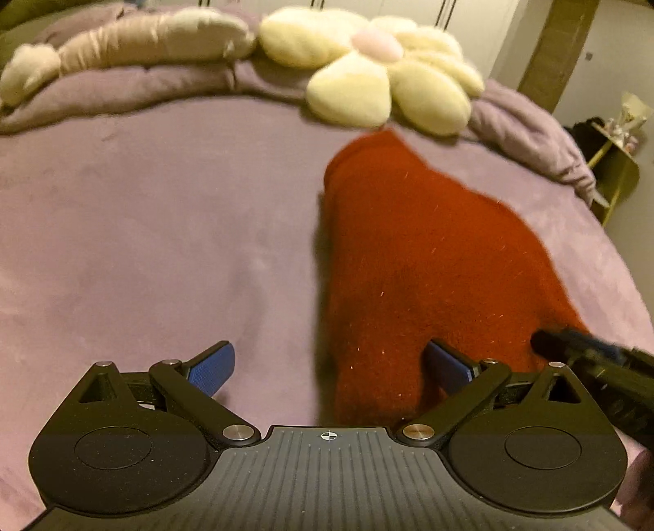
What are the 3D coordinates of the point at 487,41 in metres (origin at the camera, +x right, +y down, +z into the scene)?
(1.099, -1.555, 1.405)

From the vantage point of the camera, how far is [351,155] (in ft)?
0.96

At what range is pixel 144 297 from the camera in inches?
8.63

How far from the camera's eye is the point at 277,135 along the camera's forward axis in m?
0.44

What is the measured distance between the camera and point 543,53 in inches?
83.85

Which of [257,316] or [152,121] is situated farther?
[152,121]

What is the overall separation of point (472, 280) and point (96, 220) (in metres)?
0.36

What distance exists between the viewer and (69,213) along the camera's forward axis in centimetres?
25.5

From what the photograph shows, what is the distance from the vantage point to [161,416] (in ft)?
0.20

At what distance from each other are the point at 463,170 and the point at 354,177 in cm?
34.0

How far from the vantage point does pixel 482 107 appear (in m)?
0.56

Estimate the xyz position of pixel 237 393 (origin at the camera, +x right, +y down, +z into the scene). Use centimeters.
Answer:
(-6.0, 8.5, 18.8)

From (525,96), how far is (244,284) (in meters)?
3.96

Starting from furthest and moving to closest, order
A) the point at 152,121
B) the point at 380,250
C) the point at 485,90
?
the point at 485,90
the point at 152,121
the point at 380,250

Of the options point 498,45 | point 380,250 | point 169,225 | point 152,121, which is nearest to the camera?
point 380,250

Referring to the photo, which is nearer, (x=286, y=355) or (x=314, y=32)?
(x=286, y=355)

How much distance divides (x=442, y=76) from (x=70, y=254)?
69.1 cm

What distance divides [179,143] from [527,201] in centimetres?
60.7

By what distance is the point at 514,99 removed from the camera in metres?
0.59

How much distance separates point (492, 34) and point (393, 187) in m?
2.18

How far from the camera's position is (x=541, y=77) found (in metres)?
2.25

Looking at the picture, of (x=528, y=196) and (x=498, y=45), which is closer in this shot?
(x=528, y=196)

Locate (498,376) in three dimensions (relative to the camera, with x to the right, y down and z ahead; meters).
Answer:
(0.055, 0.035, 0.082)
